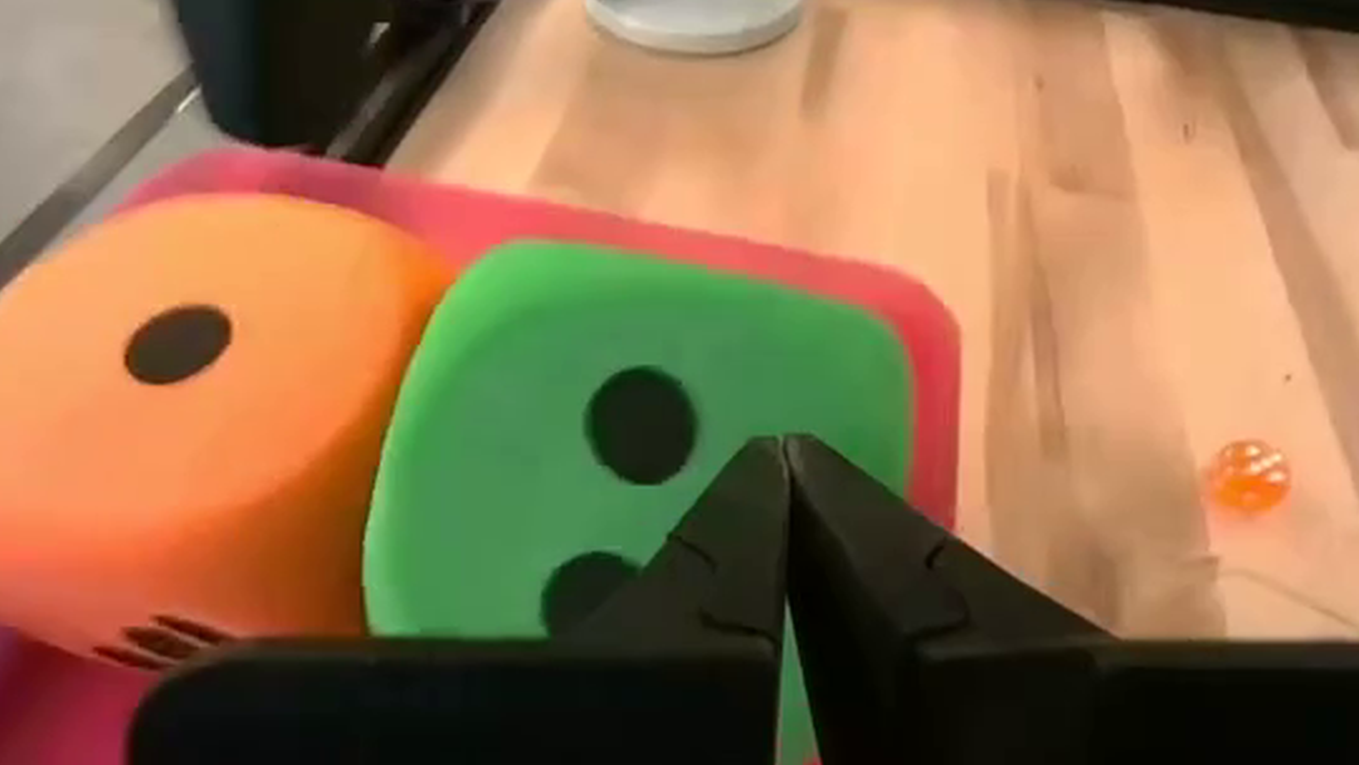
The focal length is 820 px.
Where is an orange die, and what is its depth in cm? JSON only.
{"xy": [174, 429], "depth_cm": 13.0}
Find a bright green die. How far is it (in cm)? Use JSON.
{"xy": [650, 466], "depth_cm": 12.4}
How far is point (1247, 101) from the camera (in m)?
0.344
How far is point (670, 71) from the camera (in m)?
0.337
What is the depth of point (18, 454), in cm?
12.7
